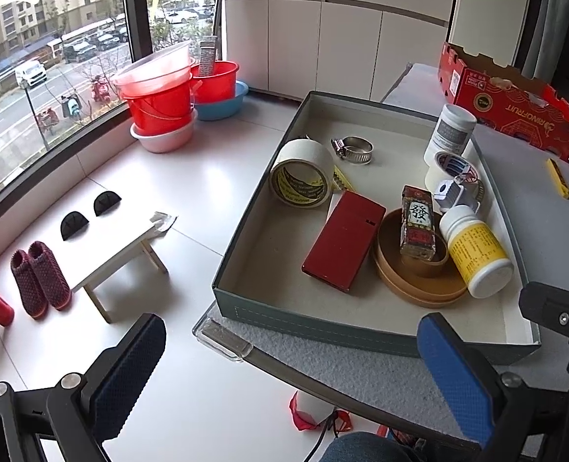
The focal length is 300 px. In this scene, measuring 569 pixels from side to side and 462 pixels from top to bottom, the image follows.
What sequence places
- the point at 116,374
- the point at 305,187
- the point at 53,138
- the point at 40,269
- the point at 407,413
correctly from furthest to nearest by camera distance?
the point at 53,138
the point at 40,269
the point at 305,187
the point at 407,413
the point at 116,374

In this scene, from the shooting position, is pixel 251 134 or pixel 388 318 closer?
pixel 388 318

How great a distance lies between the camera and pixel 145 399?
595mm

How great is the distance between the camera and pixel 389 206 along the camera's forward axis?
24.7cm

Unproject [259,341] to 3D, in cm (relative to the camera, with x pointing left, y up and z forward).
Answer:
(1.5, -6.6, 17.2)

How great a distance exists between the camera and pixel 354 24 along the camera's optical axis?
1.071m

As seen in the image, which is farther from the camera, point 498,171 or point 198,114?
point 198,114

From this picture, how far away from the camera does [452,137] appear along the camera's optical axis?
0.833 ft

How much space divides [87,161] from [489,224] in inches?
57.68

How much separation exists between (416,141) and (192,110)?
1.199m

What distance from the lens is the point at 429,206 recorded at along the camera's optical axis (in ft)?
0.691

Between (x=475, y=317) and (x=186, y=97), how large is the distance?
1322mm

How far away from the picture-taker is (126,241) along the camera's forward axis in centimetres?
67.4

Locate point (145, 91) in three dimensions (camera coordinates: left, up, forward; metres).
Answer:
(0.558, 0.553, 1.019)

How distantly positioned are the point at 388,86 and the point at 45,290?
1550mm

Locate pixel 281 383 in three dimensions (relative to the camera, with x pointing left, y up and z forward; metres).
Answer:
(0.008, -0.358, 0.643)

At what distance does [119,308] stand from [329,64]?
4.372ft

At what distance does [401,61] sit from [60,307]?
5.185 ft

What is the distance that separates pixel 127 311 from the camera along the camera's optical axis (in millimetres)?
752

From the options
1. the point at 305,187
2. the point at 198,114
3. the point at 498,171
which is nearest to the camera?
the point at 305,187

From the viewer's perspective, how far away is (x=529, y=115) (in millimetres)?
350

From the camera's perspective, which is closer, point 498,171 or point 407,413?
point 407,413

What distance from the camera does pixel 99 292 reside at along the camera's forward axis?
785 mm
